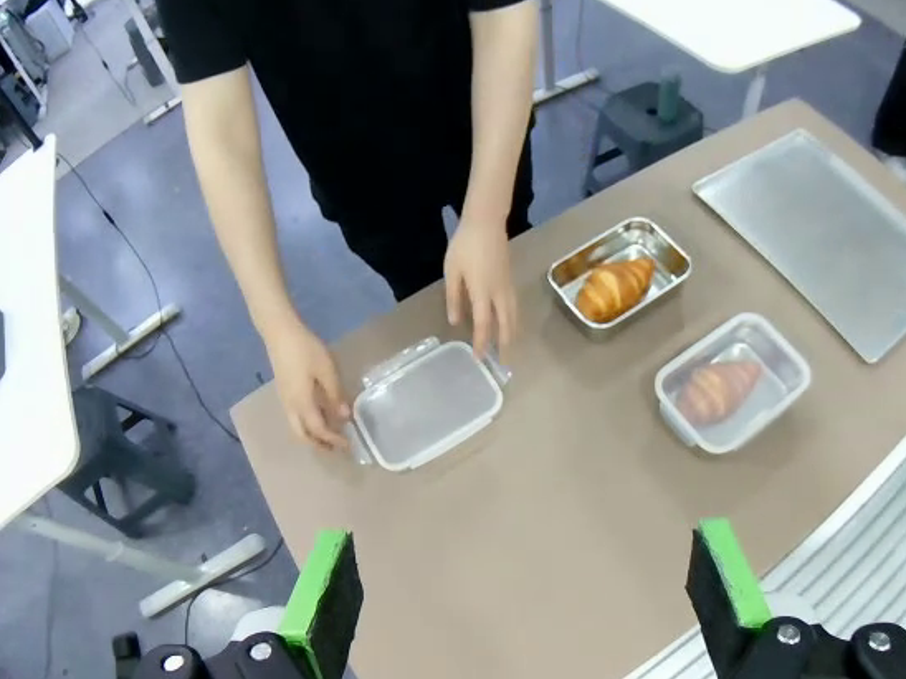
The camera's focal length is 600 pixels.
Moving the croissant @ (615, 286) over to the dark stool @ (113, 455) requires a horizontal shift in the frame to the left.
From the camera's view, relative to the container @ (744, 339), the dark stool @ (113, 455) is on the left.
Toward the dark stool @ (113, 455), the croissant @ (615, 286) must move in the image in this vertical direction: down.
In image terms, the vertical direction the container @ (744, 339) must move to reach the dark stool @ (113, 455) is down.
